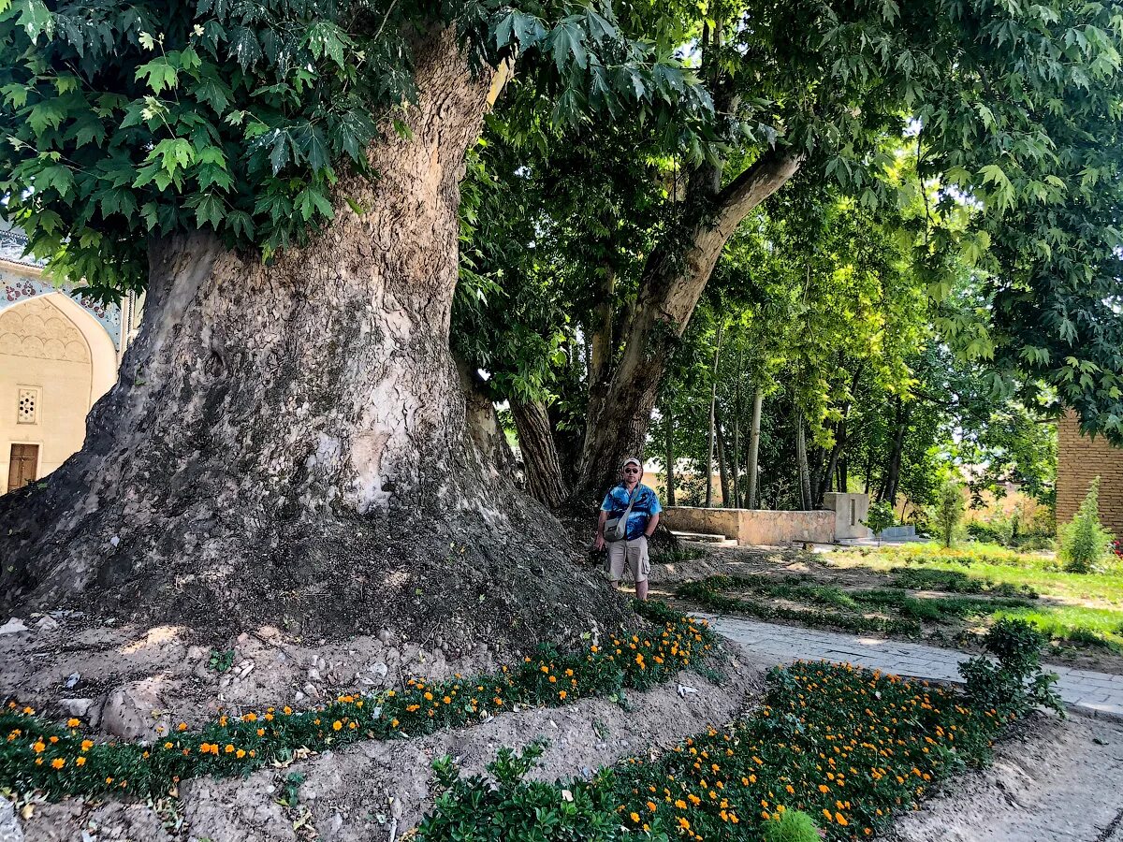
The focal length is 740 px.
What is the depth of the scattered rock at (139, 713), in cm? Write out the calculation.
Opposite edges: (100, 721), (168, 721)
Actual size: about 27.5 cm
Size in the image = 168 - 100 = 68 px
Distance = focal length * actual size / size in the image = 740 * 27.5 / 68 = 299.3 cm
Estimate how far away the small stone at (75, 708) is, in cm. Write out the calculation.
Opposite edges: (58, 702), (93, 702)
Actual size: about 14.5 cm
Size in the image = 93 - 58 = 35 px
Distance = focal length * actual size / size in the image = 740 * 14.5 / 35 = 306.6 cm
